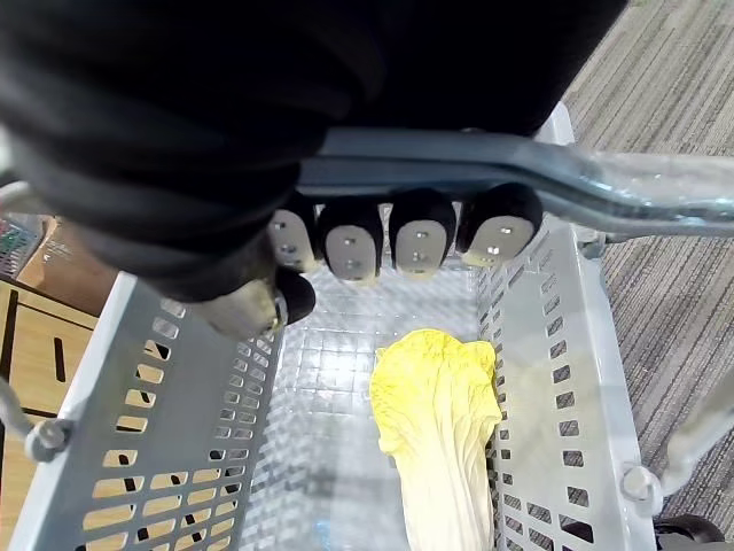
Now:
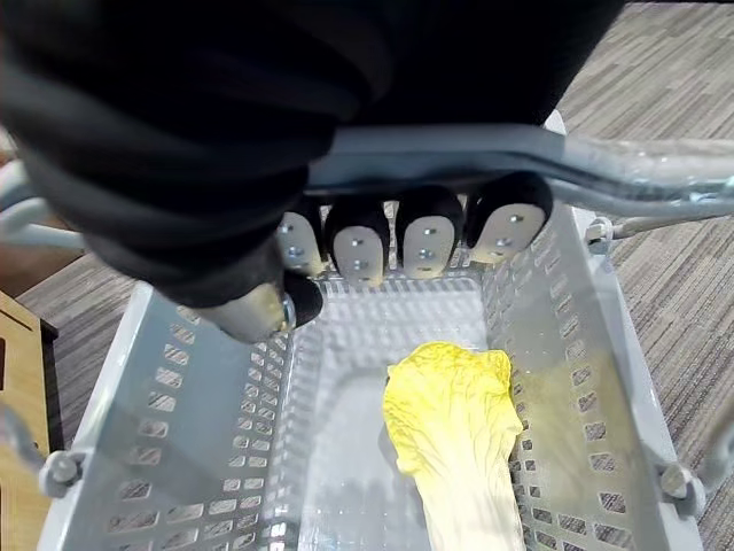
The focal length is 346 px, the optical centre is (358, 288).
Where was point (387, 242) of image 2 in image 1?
on the gripper
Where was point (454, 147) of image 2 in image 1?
moved
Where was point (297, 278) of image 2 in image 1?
on the gripper
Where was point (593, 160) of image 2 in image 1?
moved
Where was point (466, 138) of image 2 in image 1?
moved
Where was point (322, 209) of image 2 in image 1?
moved
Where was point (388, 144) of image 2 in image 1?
moved
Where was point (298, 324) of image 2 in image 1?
on the gripper
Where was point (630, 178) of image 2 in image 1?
moved
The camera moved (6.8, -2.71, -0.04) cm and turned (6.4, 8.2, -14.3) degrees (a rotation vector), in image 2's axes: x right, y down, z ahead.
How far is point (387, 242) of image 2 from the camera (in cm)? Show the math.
In image 1: it moves with the camera, so can't triangulate
Estimated depth ≈ 8.9 cm
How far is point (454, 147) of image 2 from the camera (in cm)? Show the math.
In image 1: it moved, so can't triangulate
Estimated depth ≈ 7.2 cm
